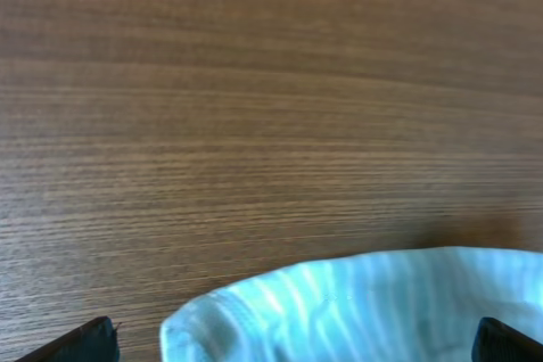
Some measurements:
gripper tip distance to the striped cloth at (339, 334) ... 8.8 centimetres
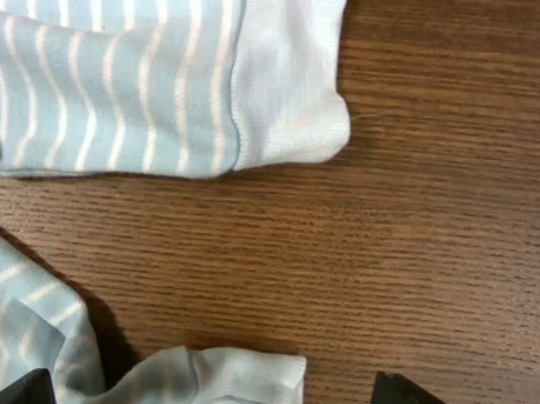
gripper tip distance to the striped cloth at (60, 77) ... 10.3 centimetres
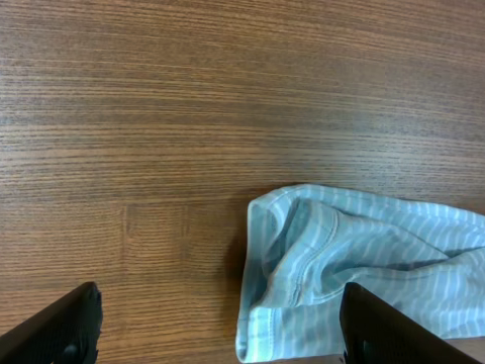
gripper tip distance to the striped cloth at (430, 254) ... 22.0 centimetres
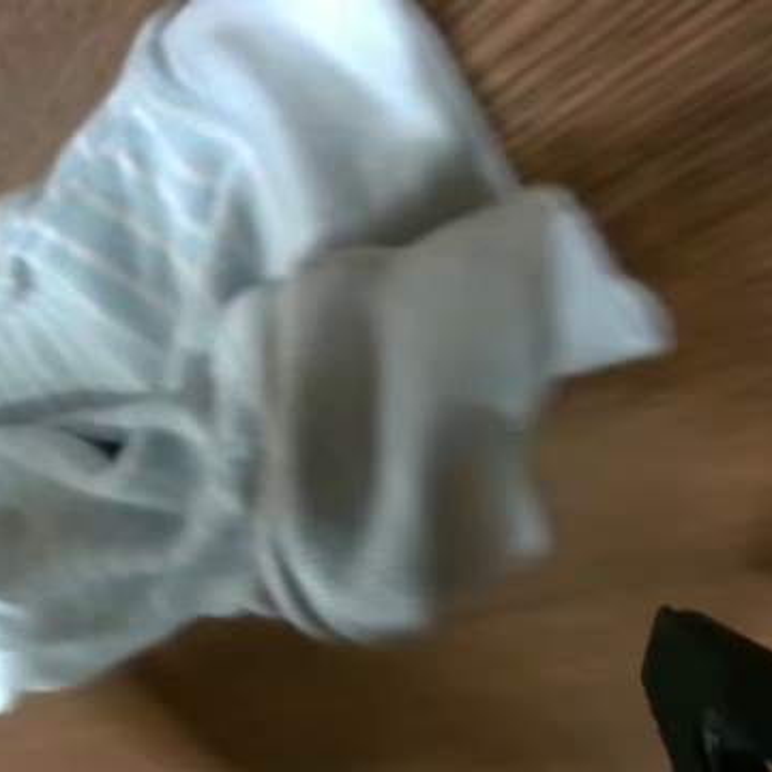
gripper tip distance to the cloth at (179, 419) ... 6.3 centimetres
